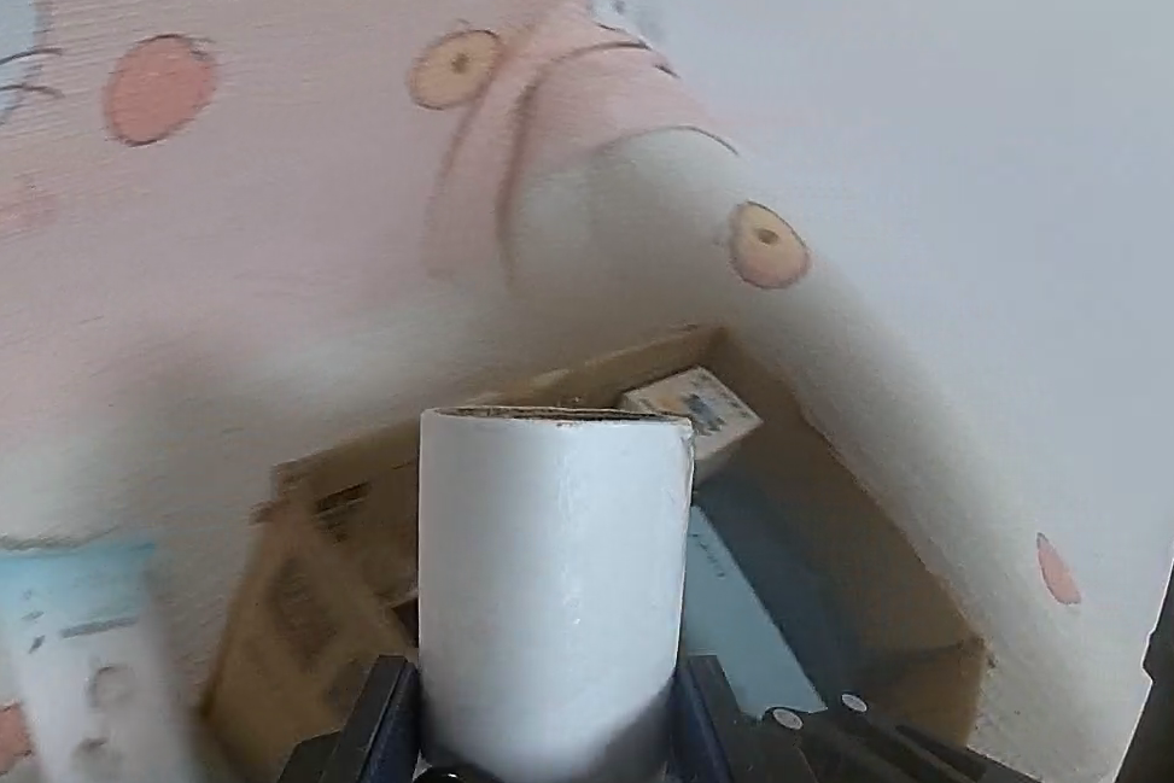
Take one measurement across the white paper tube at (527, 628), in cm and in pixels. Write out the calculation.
Actual size ≈ 3.8 cm
Edge pixels: (419, 622), (677, 638)
Size in pixels = √((677 - 419)² + (638 - 622)²) = 258 px
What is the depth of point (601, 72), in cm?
41.9
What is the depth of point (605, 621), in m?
0.10
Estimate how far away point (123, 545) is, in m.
0.30
